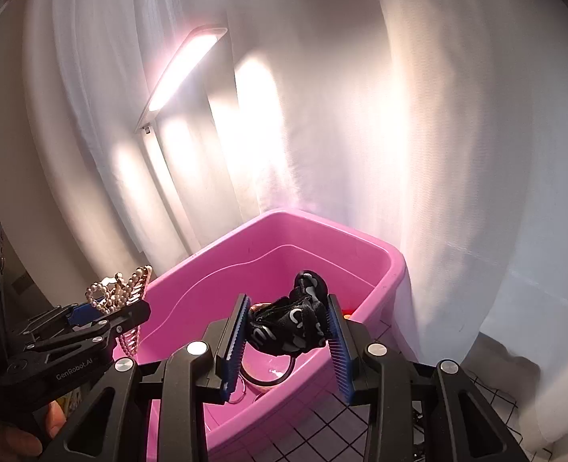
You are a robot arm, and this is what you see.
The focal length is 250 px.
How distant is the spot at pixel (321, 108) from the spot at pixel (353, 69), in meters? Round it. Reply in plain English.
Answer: The straight-line distance between the spot at pixel (353, 69) and the spot at pixel (321, 108) is 0.07m.
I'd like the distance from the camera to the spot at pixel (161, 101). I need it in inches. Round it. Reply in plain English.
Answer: Relative to the camera, the spot at pixel (161, 101) sits at a depth of 12in.
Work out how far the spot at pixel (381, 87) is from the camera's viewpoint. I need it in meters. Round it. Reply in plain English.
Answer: The estimated depth of the spot at pixel (381, 87) from the camera is 0.22m.
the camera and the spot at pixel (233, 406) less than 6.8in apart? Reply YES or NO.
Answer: NO
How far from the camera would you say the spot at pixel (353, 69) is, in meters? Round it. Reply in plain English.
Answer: The spot at pixel (353, 69) lies at roughly 0.24m from the camera.
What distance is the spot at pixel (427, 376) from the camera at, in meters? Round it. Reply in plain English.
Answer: From the viewpoint of this photo, the spot at pixel (427, 376) is 0.06m away.
